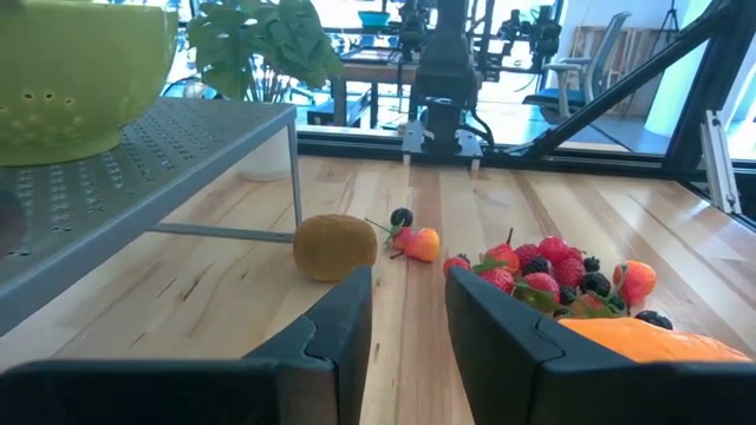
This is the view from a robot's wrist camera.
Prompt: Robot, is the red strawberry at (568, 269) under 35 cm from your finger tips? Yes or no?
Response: yes

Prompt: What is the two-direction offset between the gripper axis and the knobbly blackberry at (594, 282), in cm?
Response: right 16.8 cm; down 10.6 cm

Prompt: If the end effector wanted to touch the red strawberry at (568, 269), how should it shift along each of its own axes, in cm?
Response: right 15.2 cm; down 10.1 cm; forward 19.9 cm

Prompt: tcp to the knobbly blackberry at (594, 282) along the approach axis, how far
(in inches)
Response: approximately 7.2 in

